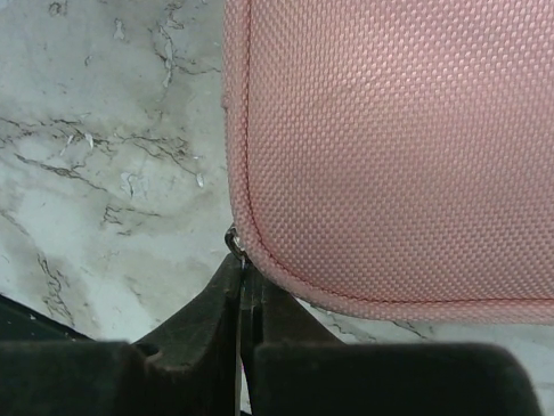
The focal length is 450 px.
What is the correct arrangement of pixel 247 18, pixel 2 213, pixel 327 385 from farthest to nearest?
pixel 2 213 → pixel 247 18 → pixel 327 385

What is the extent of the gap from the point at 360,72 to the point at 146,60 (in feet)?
0.397

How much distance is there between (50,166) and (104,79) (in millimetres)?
51

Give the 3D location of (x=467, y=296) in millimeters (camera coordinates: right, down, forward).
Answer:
(51, 24, 121)

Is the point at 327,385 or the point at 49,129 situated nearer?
the point at 327,385

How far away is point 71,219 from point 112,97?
0.209 ft

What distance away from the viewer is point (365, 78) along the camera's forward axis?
0.348 ft

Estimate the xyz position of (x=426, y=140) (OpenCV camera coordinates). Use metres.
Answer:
(0.036, -0.016, 0.109)

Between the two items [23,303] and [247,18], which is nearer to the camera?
[247,18]

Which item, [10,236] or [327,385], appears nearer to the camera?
[327,385]

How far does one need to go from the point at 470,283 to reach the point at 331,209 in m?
0.043

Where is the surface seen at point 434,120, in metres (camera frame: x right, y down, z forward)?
(0.038, -0.021, 0.108)

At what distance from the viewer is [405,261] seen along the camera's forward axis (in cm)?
11.8

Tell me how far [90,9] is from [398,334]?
202mm

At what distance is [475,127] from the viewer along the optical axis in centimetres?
10.9

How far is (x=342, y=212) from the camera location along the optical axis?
11.1 centimetres

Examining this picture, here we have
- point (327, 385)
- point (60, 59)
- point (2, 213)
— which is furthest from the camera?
point (2, 213)

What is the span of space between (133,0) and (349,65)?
0.412ft

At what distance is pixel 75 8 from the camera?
191 millimetres

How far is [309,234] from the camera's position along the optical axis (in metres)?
0.110

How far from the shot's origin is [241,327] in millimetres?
86

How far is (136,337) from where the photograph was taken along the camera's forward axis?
0.230 meters

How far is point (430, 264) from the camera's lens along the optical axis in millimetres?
118
